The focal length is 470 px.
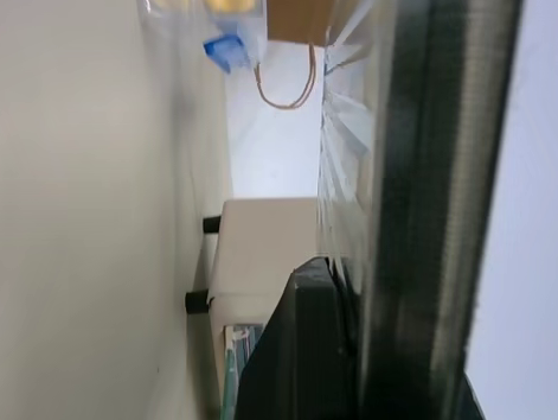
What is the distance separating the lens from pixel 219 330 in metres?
0.291

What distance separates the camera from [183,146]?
291 mm

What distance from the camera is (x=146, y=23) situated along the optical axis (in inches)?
8.98

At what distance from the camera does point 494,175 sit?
0.161 ft

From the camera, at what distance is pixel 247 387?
61mm

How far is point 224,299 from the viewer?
0.960 feet

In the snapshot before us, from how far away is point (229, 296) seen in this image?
0.294 meters

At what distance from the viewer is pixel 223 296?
294 mm

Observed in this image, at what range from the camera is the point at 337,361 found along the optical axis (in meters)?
0.060
